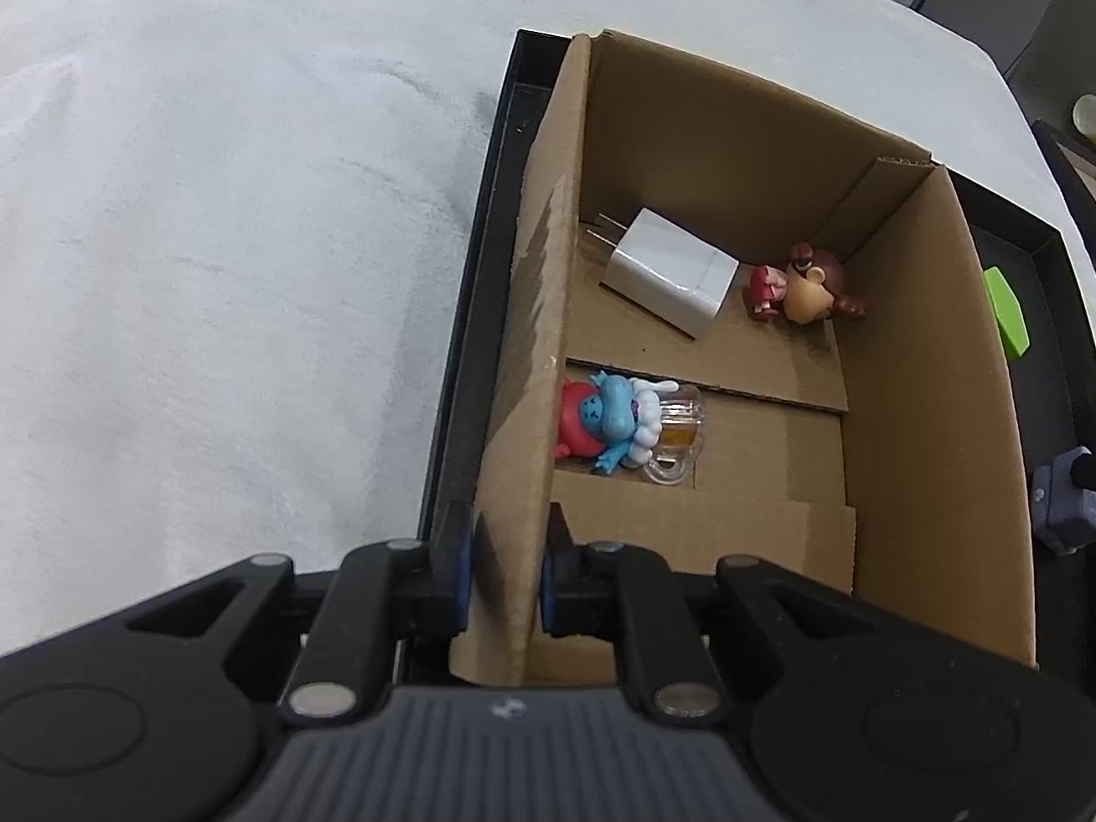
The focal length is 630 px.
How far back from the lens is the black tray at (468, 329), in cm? 23.5 cm
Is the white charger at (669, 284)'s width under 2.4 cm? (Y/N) N
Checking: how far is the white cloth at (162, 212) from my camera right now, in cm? 25.0 cm
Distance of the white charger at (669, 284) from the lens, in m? 0.230 m
